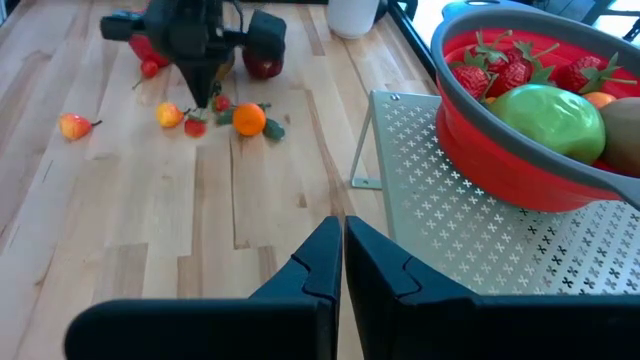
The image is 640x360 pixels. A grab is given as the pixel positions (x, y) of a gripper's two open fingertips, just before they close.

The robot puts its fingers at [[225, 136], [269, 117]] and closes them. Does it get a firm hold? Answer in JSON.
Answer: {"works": true}

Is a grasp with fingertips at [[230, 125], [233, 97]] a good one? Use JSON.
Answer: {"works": false, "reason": "finger_hits_object"}

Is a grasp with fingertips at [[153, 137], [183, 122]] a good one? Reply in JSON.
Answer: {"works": false, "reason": "slips"}

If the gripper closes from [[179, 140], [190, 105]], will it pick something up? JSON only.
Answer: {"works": false, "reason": "slips"}

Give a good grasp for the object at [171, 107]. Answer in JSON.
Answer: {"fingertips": [[151, 124], [192, 115]]}

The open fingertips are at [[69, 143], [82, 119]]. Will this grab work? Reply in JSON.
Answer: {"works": true}

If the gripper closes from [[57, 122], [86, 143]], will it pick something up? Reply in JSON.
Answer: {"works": true}

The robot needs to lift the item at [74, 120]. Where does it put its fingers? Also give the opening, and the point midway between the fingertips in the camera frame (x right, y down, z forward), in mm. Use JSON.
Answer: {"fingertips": [[47, 127], [103, 133]], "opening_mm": 69, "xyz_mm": [-308, -63, 412]}

